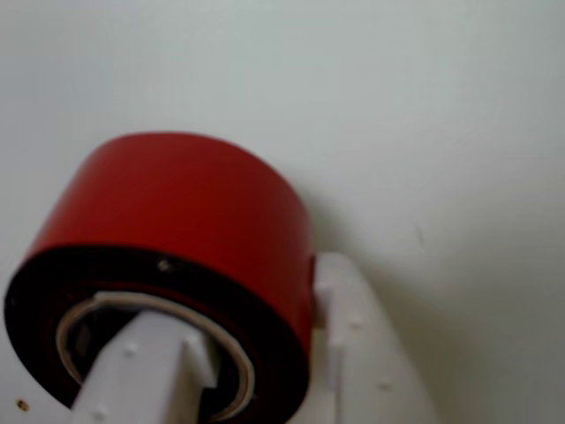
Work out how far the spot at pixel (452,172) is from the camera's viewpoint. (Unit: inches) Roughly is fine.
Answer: It's 5 inches away.
